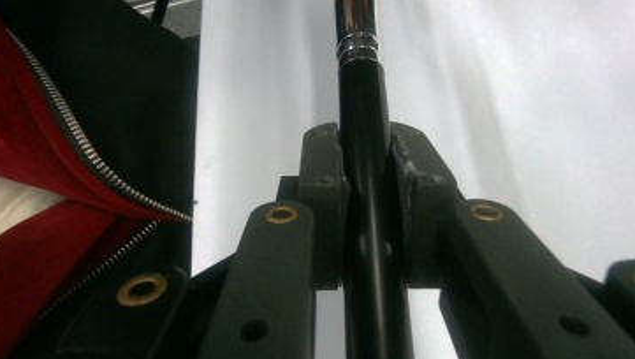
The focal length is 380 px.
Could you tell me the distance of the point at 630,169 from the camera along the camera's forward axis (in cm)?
14.9

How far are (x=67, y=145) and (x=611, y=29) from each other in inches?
9.80

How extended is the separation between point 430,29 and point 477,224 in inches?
6.29

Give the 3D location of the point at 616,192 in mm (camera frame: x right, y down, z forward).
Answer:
(120, 5, 147)

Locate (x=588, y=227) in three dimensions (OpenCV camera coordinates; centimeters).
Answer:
(10.6, 1.9, 14.5)

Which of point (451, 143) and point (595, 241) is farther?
point (451, 143)

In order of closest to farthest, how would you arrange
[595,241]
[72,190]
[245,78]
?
1. [595,241]
2. [72,190]
3. [245,78]

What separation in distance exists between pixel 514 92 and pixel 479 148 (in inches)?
1.32

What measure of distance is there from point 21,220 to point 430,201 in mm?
190

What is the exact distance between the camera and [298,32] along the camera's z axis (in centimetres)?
21.6

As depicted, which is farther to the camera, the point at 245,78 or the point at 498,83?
the point at 245,78

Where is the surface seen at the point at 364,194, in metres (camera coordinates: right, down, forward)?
(0.010, 0.003, 0.079)

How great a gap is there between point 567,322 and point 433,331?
10.8cm

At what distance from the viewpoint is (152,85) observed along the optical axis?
0.22 m

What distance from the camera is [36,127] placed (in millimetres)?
160

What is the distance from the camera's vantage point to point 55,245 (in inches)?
6.43

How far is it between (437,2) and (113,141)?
0.18 meters

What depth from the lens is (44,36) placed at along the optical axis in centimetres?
21.3

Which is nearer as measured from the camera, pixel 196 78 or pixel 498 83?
pixel 498 83

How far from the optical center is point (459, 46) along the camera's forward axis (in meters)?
0.19

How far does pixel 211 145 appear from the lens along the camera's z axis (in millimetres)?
202

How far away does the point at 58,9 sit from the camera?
22.7 cm

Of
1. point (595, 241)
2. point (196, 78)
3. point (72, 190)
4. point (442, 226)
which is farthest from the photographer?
point (196, 78)
